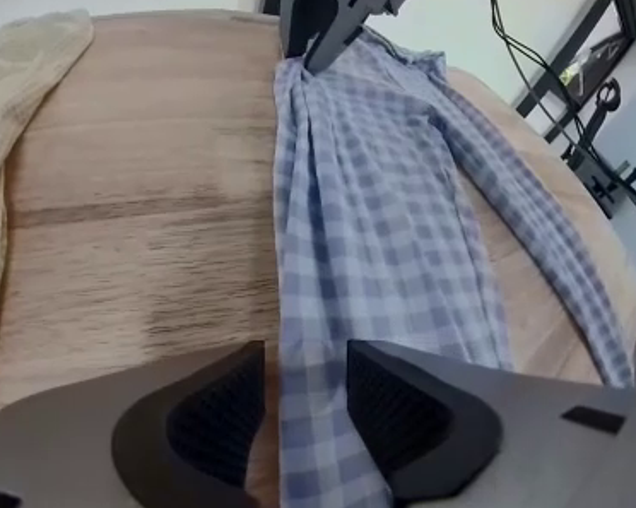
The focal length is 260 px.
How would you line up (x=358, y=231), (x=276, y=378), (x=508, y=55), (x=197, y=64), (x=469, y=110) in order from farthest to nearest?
(x=508, y=55)
(x=469, y=110)
(x=197, y=64)
(x=358, y=231)
(x=276, y=378)

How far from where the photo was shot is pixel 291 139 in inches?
6.81

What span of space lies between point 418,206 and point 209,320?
0.165m

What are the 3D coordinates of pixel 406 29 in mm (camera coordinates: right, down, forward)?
(350, -836, 738)

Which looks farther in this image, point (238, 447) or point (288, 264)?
point (288, 264)

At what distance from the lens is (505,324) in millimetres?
165

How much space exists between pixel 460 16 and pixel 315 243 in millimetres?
1255

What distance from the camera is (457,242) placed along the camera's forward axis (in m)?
0.188

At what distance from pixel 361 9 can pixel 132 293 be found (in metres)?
0.285

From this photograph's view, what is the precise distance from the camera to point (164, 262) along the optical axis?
114mm

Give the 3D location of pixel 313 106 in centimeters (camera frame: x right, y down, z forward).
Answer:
(-0.3, -12.6, 19.9)

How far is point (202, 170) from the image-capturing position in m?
0.146

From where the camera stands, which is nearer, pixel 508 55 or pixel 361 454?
pixel 361 454

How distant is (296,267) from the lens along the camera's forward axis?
5.17 inches

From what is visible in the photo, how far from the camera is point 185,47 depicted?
216 millimetres

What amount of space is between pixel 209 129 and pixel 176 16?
1.019 feet

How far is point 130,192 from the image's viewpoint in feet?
0.403

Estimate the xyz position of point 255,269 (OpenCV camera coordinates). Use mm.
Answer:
(-31, 8, 128)

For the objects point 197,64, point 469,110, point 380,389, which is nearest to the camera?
point 380,389

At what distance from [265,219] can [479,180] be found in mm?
227

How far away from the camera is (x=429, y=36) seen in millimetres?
784

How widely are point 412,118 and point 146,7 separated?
30.21 inches
